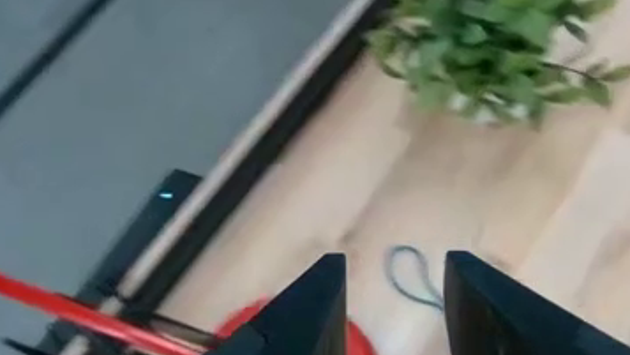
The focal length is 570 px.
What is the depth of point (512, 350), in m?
0.074
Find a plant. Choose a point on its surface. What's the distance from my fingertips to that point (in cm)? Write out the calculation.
Where the fingertips would meet: at (400, 279), depth ≈ 11.0 cm
Plant: at (463, 41), depth ≈ 38.5 cm
Forward = object depth - fingertip depth = 38.5 - 11.0 = 27.5 cm
Right of the fingertips ≈ 6.8 cm
Down from the fingertips ≈ -11.2 cm
Distance = √(forward² + right² + down²) = √(27.5² + 6.8² + (-11.2)²) = 30.5 cm
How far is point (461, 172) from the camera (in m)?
0.484
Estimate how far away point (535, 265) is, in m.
0.439
